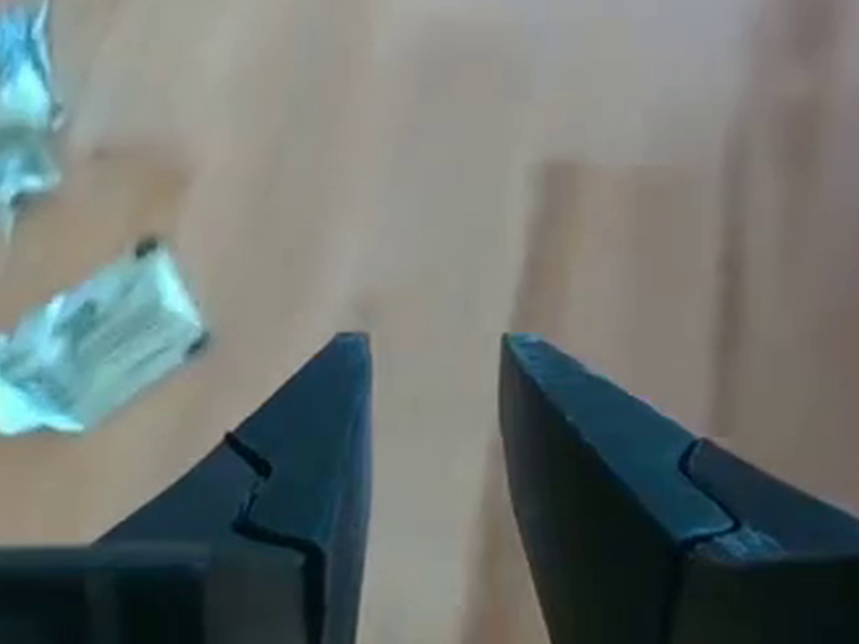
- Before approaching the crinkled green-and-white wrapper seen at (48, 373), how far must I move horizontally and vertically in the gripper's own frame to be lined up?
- It's 89 millimetres left and 48 millimetres down in the gripper's frame.
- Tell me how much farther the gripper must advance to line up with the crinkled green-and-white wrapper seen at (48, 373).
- Around 85 millimetres forward.
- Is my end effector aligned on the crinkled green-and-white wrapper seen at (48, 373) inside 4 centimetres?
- no
